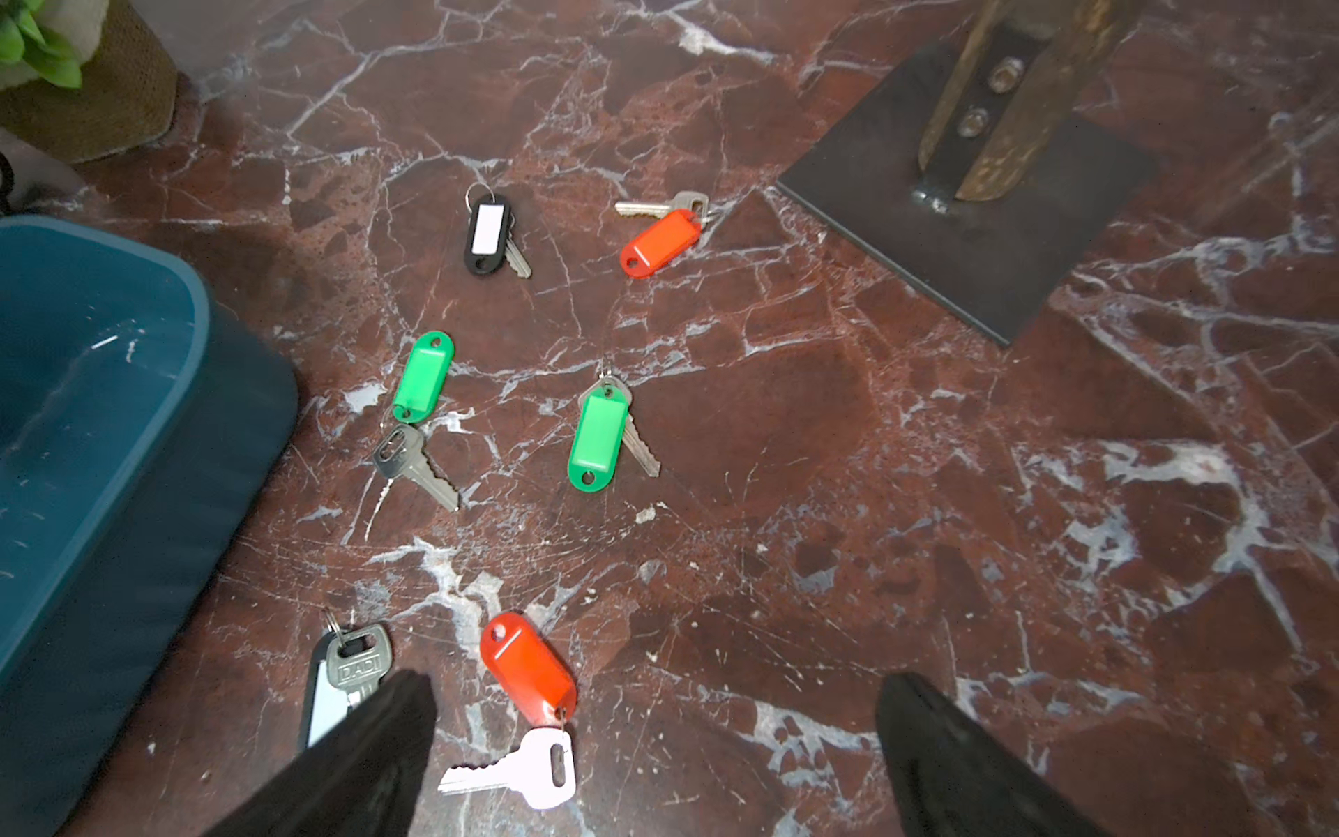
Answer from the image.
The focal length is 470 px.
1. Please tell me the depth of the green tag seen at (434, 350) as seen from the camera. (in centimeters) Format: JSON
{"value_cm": 24.5}
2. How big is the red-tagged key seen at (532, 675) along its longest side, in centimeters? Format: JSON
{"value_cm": 4.9}
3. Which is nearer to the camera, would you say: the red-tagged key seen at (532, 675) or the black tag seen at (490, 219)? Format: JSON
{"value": "red-tagged key"}
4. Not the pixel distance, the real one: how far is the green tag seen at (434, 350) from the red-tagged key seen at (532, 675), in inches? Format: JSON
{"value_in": 6.1}
